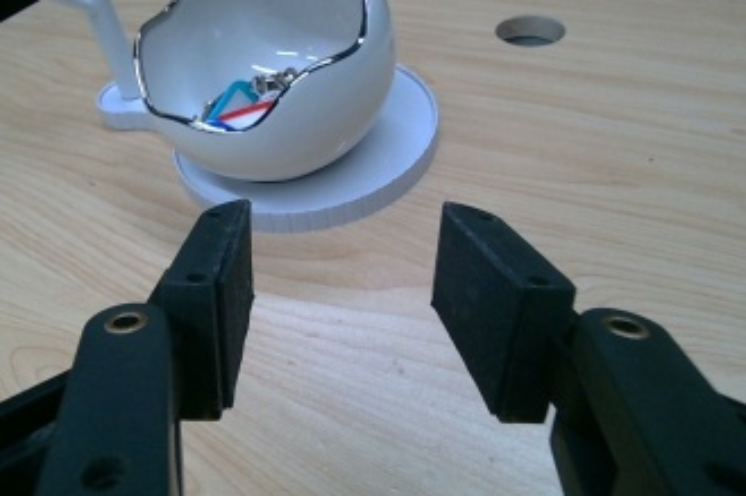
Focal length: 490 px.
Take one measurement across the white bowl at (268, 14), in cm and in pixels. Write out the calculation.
Physical span ≈ 13.3 cm
Edge pixels: (137, 66), (393, 66)
Span in the image = 393 - 137 = 256 px
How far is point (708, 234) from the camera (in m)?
0.229
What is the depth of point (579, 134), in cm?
28.8
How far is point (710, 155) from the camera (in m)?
0.263
